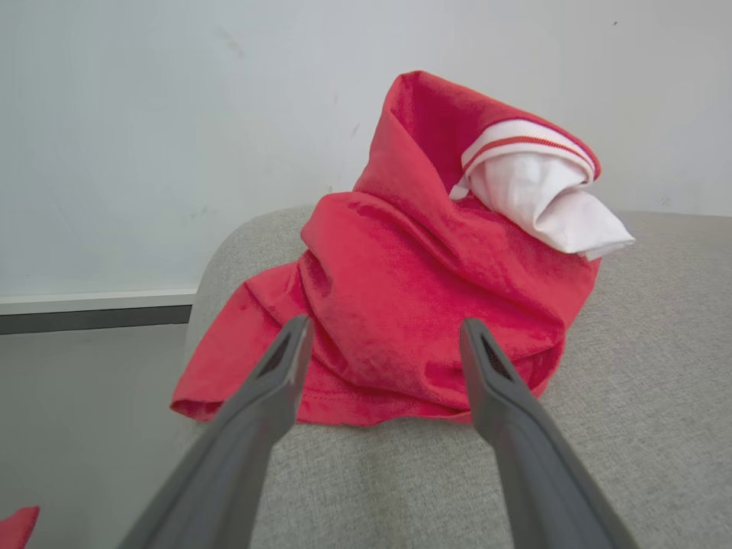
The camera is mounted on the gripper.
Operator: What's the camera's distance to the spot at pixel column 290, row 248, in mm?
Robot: around 276 mm
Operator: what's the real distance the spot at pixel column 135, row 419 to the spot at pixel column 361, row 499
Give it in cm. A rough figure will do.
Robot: around 50 cm
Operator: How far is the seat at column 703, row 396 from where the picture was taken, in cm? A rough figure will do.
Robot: around 17 cm
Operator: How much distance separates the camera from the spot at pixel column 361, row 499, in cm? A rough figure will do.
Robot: around 13 cm
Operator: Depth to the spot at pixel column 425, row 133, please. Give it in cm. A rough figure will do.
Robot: around 24 cm
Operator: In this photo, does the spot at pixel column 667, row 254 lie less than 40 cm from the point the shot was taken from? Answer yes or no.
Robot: yes
